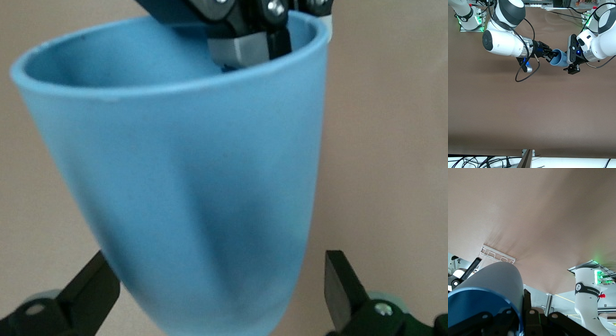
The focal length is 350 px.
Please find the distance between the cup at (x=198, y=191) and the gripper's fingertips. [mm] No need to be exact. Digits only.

96

